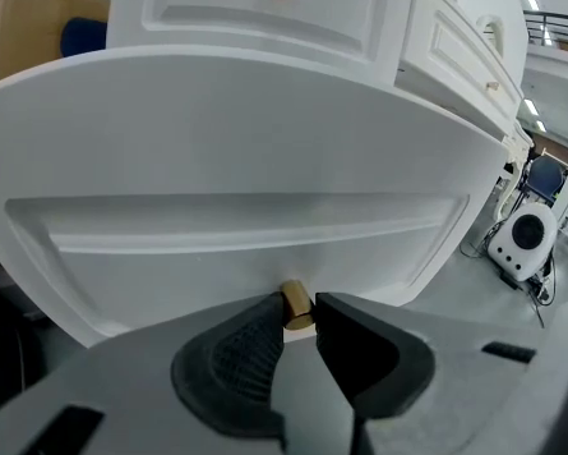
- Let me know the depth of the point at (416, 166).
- 94 mm or so.
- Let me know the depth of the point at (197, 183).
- 72 mm or so.
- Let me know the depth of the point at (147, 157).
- 61 mm or so.
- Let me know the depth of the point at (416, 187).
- 102 mm or so.
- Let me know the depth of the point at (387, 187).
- 97 mm or so.
